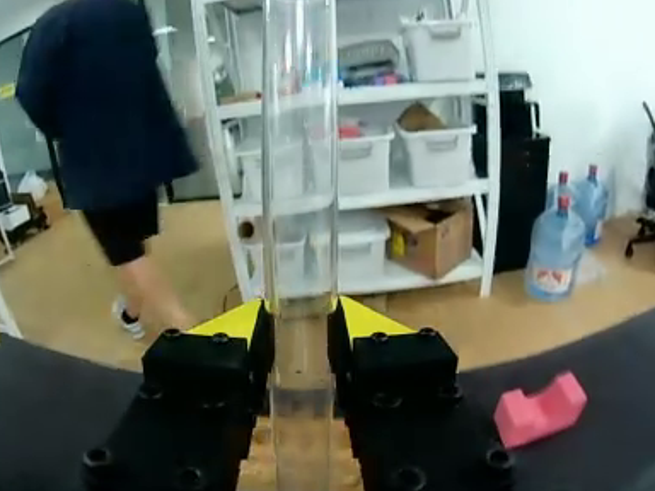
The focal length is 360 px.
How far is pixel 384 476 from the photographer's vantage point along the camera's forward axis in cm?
5.6

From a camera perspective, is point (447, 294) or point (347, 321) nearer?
point (347, 321)

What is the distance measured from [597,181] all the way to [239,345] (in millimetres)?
2249

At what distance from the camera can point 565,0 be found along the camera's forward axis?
4.434 feet

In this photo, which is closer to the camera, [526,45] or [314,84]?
[314,84]

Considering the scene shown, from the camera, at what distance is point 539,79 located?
160.2 centimetres

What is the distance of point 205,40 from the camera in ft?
3.813

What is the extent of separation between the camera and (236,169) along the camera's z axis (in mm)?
1563

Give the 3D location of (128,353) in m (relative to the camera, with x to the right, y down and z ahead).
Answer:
(-0.927, 0.567, 1.498)

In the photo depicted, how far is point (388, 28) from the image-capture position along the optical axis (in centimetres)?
153.2

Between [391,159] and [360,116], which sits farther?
[360,116]

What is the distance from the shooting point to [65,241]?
2637 mm

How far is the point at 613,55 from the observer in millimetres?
1446

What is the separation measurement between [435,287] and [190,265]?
152.3cm

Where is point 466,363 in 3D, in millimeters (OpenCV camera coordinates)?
(538, 487, 1298)

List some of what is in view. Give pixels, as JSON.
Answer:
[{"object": "test tube", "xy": [299, 202]}]

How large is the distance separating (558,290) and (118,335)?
2156mm

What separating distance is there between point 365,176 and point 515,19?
4.117 ft
